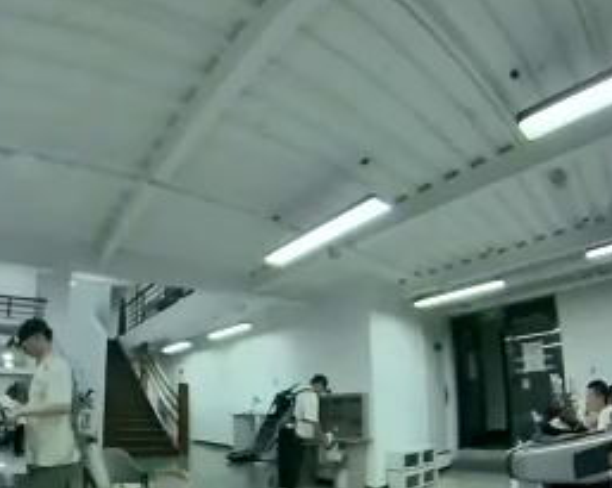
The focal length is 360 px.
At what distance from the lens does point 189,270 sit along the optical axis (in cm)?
418.2

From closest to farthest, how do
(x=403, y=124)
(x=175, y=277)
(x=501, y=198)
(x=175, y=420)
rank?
(x=403, y=124), (x=501, y=198), (x=175, y=277), (x=175, y=420)

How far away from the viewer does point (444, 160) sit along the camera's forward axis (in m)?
2.976

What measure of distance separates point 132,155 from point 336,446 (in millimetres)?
3942

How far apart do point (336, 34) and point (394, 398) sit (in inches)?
168.17

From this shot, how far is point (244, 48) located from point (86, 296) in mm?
5187

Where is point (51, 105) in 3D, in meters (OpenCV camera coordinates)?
(-1.410, -0.930, 1.832)

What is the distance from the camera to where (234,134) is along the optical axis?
243.6cm

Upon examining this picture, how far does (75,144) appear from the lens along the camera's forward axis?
216.0 cm

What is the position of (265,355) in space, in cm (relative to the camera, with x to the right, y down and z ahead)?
(-58.5, 174.5, 554.8)

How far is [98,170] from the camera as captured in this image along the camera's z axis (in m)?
2.217

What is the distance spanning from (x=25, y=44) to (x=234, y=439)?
5.644 meters

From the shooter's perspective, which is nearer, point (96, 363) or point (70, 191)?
point (70, 191)

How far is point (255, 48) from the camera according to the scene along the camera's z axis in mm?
1673

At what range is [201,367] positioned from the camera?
6215 millimetres

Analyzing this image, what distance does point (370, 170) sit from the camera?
3.019 meters

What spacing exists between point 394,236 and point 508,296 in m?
2.938

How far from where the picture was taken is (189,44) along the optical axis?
1.784m

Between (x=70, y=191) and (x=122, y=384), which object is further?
(x=122, y=384)

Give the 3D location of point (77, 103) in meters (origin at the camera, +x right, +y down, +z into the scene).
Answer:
(-1.256, -0.920, 1.887)

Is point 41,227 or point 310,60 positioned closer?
point 310,60

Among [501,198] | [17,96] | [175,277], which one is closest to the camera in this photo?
[17,96]

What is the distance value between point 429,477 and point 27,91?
5.863 meters
